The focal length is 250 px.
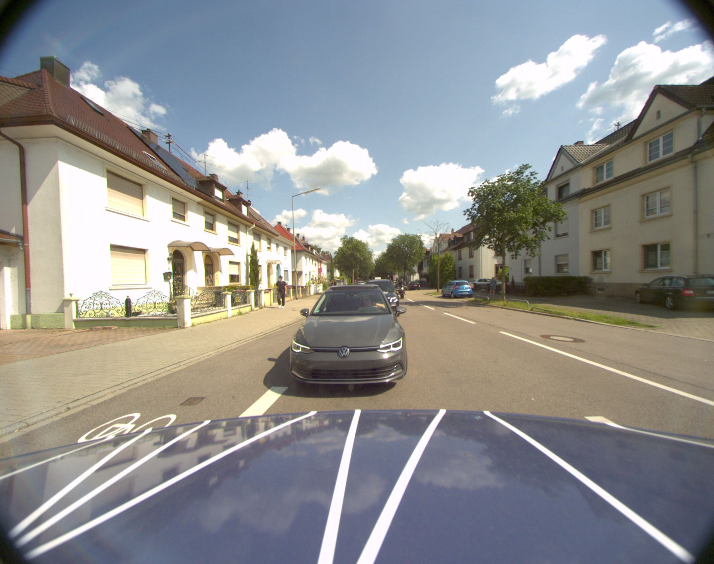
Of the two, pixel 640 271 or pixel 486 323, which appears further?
pixel 640 271

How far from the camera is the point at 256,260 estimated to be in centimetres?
2004

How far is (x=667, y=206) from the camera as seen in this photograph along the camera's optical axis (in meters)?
13.7

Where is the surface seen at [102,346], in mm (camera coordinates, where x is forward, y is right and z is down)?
(6390, -6527, 1570)

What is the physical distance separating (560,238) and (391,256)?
1130 inches

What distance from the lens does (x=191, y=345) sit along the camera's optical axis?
262 inches

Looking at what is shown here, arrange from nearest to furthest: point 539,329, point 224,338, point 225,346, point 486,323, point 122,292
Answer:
point 225,346
point 224,338
point 539,329
point 486,323
point 122,292

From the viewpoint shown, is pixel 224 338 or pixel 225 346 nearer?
pixel 225 346

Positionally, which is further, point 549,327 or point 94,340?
point 549,327

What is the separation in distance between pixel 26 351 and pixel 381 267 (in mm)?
68002

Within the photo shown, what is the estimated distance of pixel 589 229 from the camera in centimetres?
1824

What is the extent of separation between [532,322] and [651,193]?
12870 mm

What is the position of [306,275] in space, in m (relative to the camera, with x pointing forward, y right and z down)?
(40.68, -8.48, -1.52)

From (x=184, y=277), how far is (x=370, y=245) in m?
32.7

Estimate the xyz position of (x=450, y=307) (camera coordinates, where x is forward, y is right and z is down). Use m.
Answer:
(14.75, 5.40, 1.35)

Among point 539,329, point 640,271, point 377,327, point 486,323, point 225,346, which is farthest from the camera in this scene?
point 640,271

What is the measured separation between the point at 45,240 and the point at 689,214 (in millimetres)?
27042

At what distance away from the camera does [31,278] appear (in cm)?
790

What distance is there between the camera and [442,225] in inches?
979

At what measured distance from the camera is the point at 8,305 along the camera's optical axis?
7.92 m

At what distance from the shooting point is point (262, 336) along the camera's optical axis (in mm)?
7823

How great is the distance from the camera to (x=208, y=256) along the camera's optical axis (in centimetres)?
1561

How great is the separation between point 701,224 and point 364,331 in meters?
18.9
